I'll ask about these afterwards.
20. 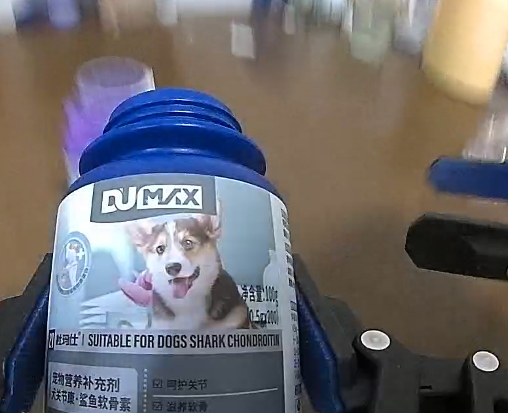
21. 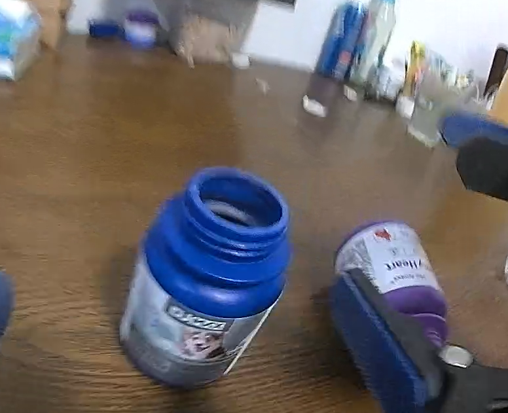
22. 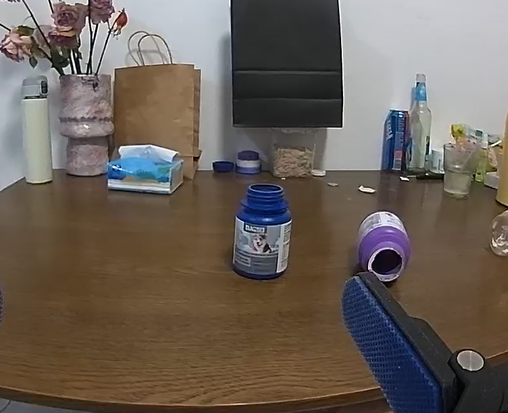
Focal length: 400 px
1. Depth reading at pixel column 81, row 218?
23.7 inches
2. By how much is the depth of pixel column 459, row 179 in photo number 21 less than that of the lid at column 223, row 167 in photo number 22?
16.4 inches
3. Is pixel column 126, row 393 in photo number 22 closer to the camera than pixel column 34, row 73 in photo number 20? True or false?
True
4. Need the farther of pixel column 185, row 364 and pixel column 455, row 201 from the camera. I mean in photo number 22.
Pixel column 455, row 201
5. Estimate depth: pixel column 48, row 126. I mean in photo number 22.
30.6 inches
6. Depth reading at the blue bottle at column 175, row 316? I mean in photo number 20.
2.9 inches
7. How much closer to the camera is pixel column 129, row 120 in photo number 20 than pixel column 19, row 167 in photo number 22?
33.3 inches
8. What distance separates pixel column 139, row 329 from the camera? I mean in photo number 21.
6.6 inches
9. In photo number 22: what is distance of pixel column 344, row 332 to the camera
14.0 inches
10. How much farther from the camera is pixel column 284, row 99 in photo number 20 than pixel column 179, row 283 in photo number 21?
11.8 inches
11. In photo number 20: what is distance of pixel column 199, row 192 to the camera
3.4 inches
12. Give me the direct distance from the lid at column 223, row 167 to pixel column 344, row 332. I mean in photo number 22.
27.2 inches
